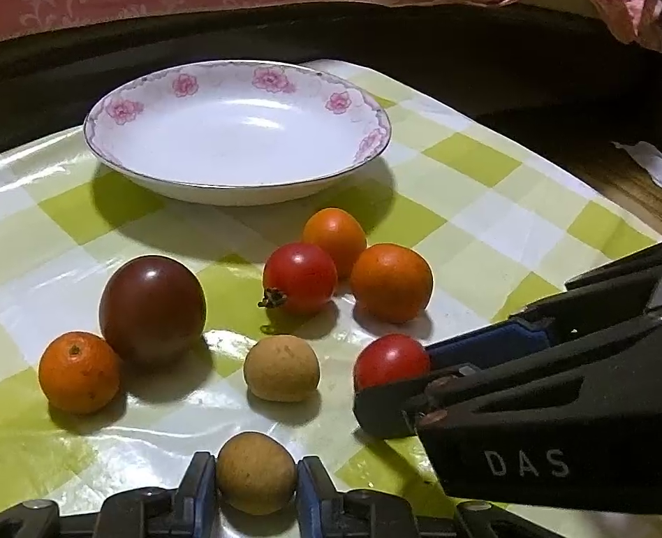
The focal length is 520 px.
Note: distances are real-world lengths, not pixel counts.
point (307,482) to point (517,258) straight line: 194 millimeters
front-most of point (352,366), point (72,236): point (352,366)
depth of point (307,482): 122 millimeters
point (517,258) observed depth: 271 millimeters
